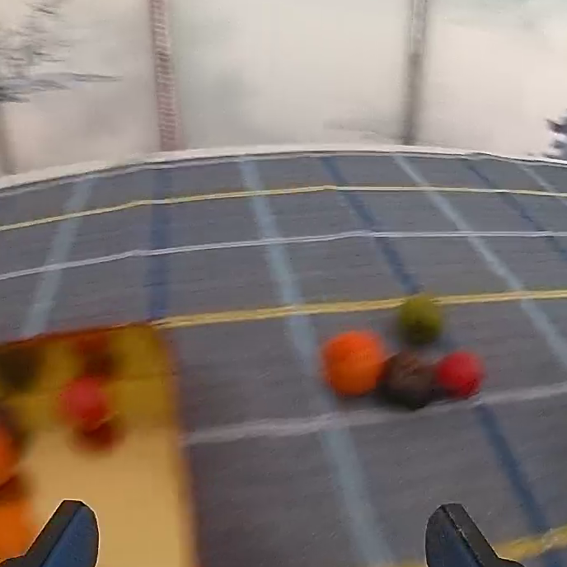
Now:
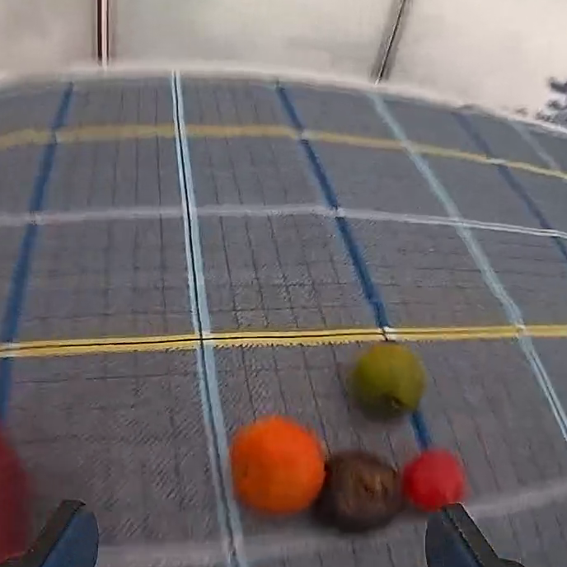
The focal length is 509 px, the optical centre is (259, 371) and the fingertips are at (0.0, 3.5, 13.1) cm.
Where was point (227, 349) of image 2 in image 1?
[305, 314]
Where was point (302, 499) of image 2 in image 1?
[373, 383]
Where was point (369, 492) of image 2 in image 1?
[413, 372]
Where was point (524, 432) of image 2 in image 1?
[529, 354]
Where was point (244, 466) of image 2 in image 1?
[329, 363]
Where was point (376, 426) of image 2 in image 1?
[417, 352]
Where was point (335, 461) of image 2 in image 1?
[388, 359]
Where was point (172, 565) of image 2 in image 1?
[285, 432]
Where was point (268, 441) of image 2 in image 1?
[344, 347]
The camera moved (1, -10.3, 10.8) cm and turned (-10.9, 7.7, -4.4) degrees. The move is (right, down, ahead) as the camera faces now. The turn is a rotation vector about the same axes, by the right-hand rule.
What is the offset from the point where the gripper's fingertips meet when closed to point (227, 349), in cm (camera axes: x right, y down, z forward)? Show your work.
Same point in image 1: (305, 314)
Lens distortion: small
Corrected for the turn = (305, 314) rotated by (10.9, -7.7, 4.4) degrees = (245, 214)
Disparity in y = 214 − 349 = -135 px
Pixels from centre = 214 − 371 = -157 px
Depth = (focal length × move down − pixels from centre × move ahead) / disparity = (509 × (-10.3) − (-157) × 10.8) / (-135) = (-5242.7 − (-1695.6)) / (-135) = -3547.1 / (-135) = 26.3 cm
Right of the camera = (x − centre x) × depth / focal length = (227 − 259) × 26.3 / 509 = -1.7 cm
Down from the camera = (y − centre y) × depth / focal length = (349 − 371) × 26.3 / 509 = -1.1 cm
From the fingertips = (right, down, depth) − fingertips = (-1.7, -1.1, 26.3) − (0.0, 3.5, 13.1) = (-1.7, -4.6, 13.2) cm
If I closed now, would that point be between the fingertips? no
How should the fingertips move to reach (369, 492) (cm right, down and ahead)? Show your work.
Same point in image 1: (413, 372)
Lens distortion: small
Corrected for the turn = (413, 372) rotated by (10.9, -7.7, 4.4) degrees = (346, 285)
Disparity in y = 285 − 492 = -207 px
Pixels from centre = 285 − 371 = -86 px
Depth = (focal length × move down − pixels from centre × move ahead) / disparity = (509 × (-10.3) − (-86) × 10.8) / (-207) = (-5242.7 − (-928.8)) / (-207) = -4313.9 / (-207) = 20.8 cm
Right of the camera ≈ 4.7 cm
Down from the camera ≈ 5.1 cm
From the fingertips = (right, down, depth) − fingertips = (4.7, 5.1, 20.8) − (0.0, 3.5, 13.1) = (4.7, 1.6, 7.7) cm
If I closed now, would that point be between the fingertips? no
